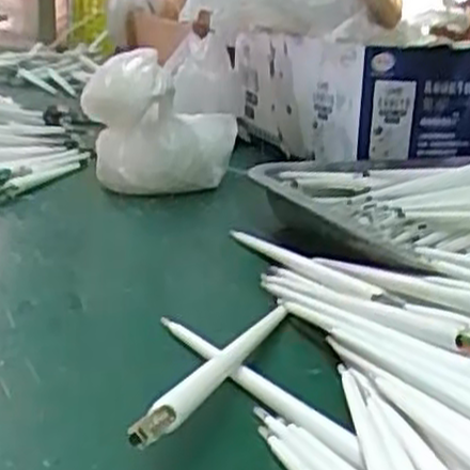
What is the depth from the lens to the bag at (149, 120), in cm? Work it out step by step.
Edge pixels: (87, 117), (235, 118)
Physical size parallel to the image plane ≈ 12.2 cm
Size in the image = √((235 − 87)² + (118 − 117)²) = 148 px
Focal length ≈ 850 px
Distance = focal length × physical size / size in the image = 850 × 12.2 / 148 = 70.1 cm
